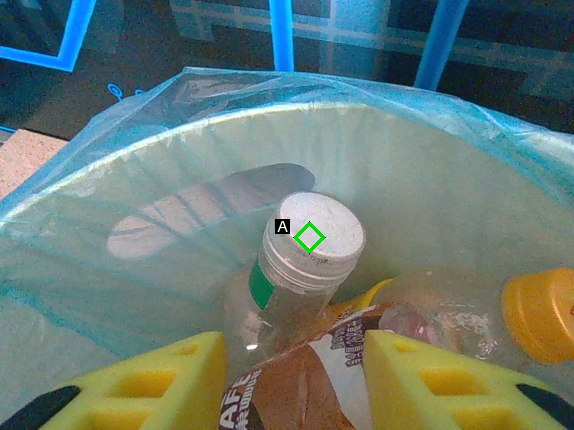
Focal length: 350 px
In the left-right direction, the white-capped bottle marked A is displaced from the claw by 0.3 inches to the right.
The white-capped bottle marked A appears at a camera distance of 5.4 inches.
